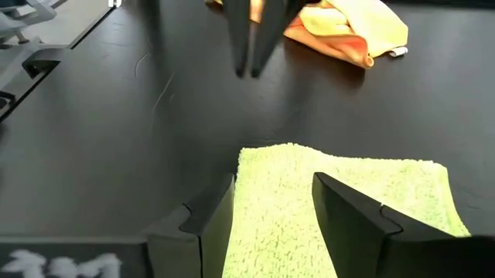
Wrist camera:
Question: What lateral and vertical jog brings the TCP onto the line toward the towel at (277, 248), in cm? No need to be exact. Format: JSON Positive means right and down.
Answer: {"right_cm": 1, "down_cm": 6}

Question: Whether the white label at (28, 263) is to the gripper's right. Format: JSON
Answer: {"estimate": false}

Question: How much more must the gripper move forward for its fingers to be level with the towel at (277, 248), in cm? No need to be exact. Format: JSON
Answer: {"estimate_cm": 2}

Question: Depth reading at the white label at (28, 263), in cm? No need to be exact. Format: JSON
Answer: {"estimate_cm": 4}

